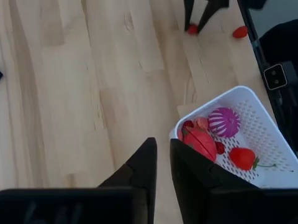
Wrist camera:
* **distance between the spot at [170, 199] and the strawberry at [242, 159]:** 14.8 cm
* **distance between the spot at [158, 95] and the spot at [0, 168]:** 30.6 cm
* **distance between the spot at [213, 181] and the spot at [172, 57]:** 37.6 cm
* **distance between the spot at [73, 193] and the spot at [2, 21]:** 47.8 cm
